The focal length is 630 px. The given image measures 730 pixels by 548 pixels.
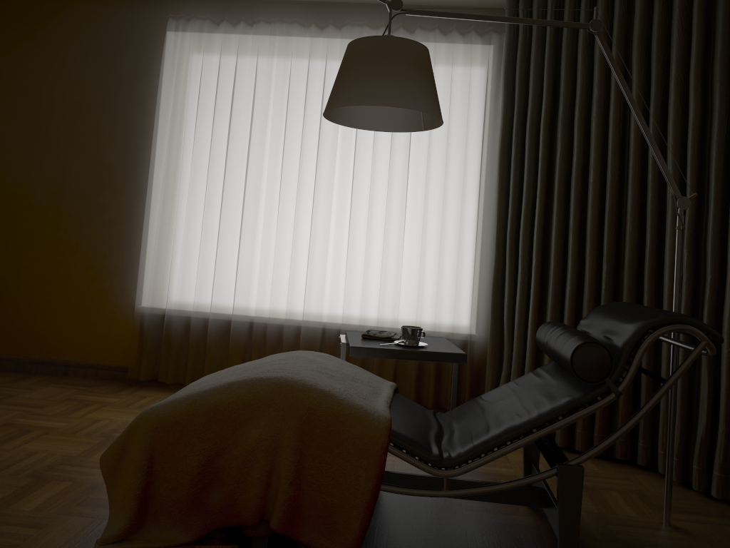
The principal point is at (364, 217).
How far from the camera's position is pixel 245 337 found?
12.5ft

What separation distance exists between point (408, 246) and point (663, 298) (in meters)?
1.42

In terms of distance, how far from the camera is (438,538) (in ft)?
6.75

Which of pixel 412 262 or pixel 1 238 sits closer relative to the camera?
pixel 412 262

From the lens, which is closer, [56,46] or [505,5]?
[505,5]

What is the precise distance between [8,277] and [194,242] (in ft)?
4.17

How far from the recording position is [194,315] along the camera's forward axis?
3.80 m

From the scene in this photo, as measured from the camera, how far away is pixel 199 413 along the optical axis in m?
1.92

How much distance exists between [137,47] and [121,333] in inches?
72.0

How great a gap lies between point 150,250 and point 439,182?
183 cm

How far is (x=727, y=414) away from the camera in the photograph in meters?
2.57

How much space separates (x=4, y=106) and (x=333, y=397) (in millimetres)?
3400

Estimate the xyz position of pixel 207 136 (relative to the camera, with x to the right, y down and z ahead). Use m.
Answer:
(-0.98, -0.50, 3.91)

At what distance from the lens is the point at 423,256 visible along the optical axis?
3707mm

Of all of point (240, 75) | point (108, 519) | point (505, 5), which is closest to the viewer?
point (108, 519)

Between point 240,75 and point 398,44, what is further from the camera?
point 240,75

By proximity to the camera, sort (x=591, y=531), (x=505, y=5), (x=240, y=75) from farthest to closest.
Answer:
(x=240, y=75), (x=505, y=5), (x=591, y=531)

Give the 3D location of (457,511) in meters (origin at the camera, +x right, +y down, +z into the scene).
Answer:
(0.33, 1.07, 2.28)

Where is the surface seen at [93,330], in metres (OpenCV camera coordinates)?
(-1.71, 0.71, 3.97)

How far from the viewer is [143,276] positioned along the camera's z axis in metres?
3.88

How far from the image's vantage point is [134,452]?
6.29 ft

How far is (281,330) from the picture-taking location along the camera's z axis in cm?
380

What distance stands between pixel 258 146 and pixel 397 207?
93 centimetres
